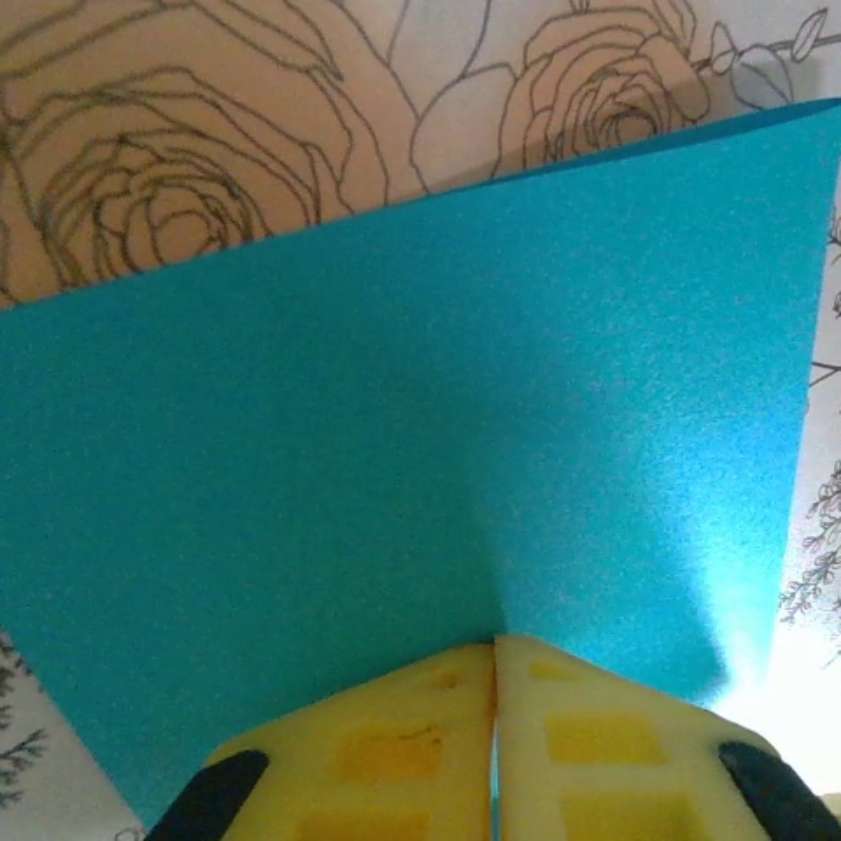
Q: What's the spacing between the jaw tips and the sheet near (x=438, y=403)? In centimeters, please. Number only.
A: 4.4
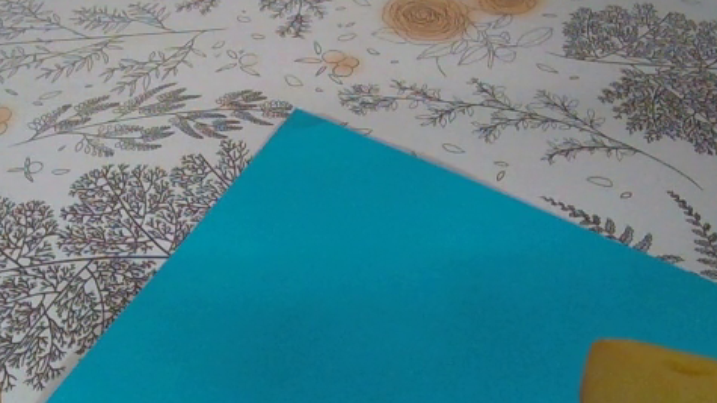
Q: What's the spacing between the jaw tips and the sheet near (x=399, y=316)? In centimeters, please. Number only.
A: 9.3
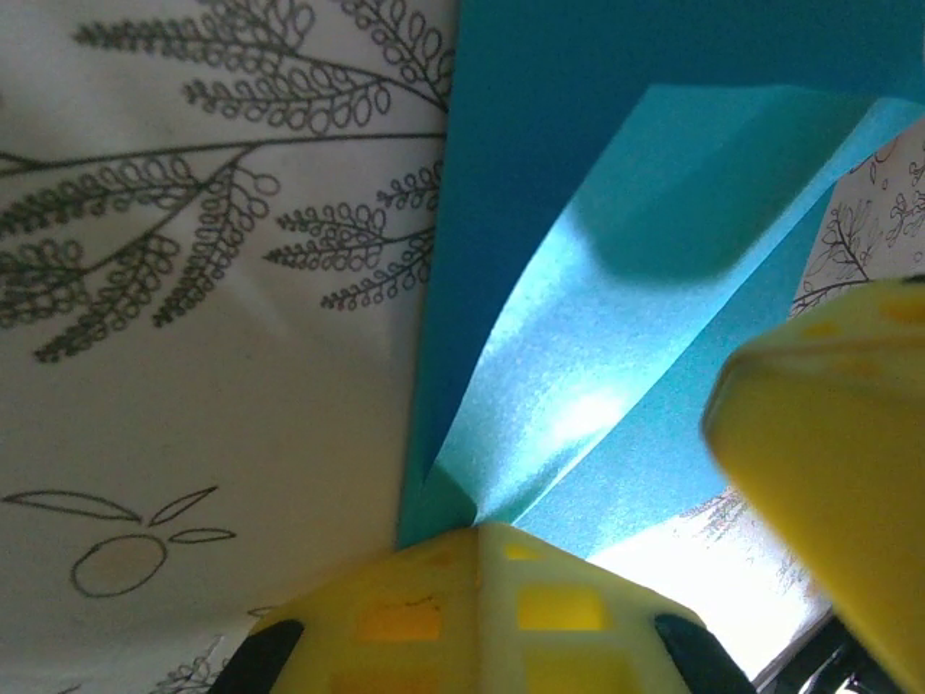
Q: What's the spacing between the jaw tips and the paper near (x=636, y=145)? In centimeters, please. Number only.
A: 6.8
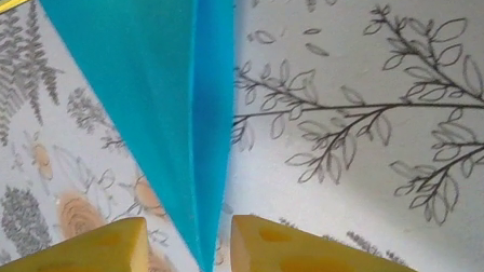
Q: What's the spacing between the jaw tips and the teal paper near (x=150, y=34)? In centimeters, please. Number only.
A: 6.2
